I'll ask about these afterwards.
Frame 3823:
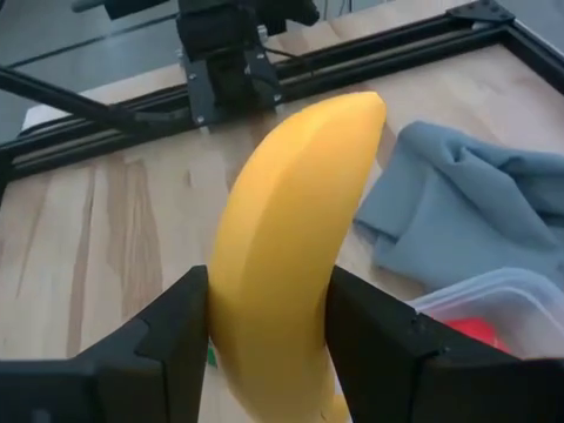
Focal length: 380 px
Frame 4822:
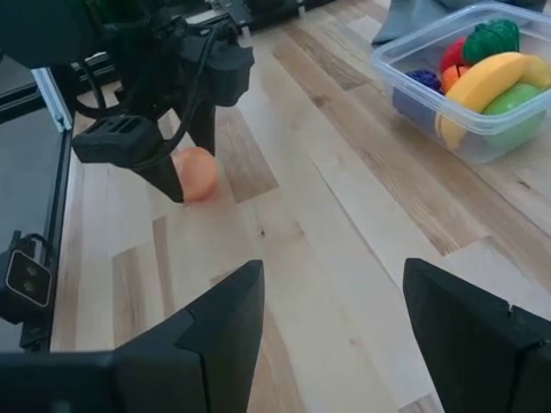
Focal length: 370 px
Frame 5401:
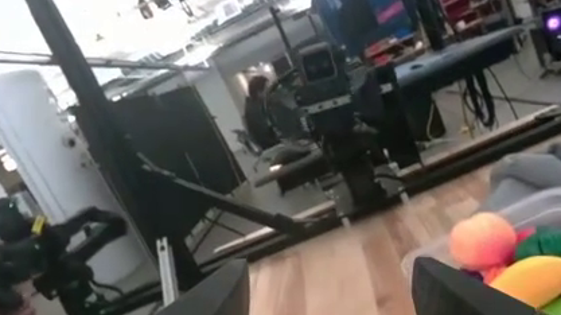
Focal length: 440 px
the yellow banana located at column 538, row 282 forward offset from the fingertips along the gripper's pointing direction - 16 cm.
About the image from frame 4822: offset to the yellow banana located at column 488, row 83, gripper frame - 15 cm right, 4 cm up and 24 cm forward.
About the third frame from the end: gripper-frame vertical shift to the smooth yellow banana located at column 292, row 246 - 2 cm up.
